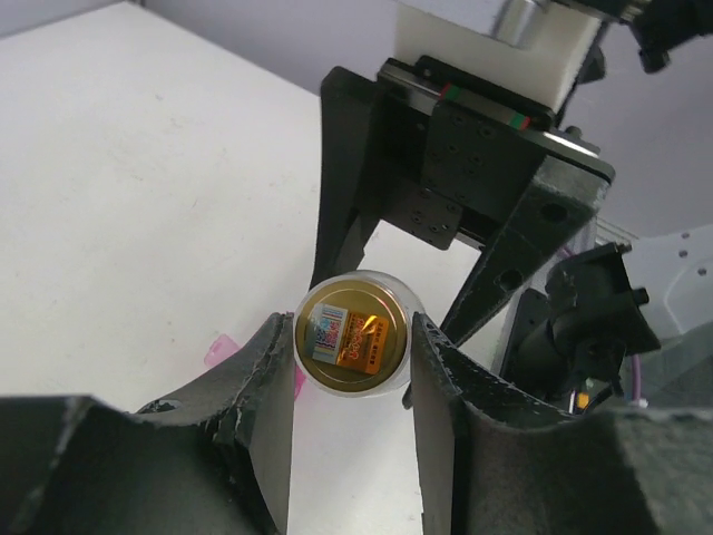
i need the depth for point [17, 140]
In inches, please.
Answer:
It's 17.6in away.
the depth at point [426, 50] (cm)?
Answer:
Depth: 14.5cm.
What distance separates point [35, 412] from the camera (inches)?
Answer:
1.3in from the camera.
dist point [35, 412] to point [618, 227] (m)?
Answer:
Close to 0.715m.
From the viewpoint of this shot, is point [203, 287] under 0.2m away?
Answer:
Nope
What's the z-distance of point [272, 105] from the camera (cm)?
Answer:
Looks like 58.9cm.
